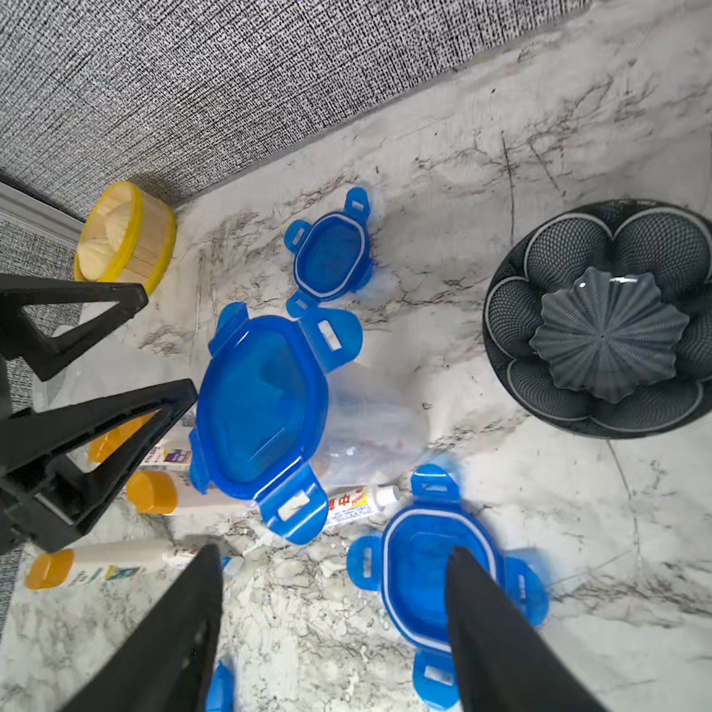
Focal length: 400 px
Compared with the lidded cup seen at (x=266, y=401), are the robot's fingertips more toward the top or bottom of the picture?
The robot's fingertips are closer to the bottom edge than the lidded cup seen at (x=266, y=401).

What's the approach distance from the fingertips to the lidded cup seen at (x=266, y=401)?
About 4.3 inches, forward only.

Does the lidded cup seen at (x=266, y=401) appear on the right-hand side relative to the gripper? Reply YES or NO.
NO

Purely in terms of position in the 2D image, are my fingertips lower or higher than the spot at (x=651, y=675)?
The fingertips are higher in the 2D image.

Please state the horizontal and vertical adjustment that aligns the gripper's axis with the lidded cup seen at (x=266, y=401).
It's 1.4 inches left and 1.1 inches down.

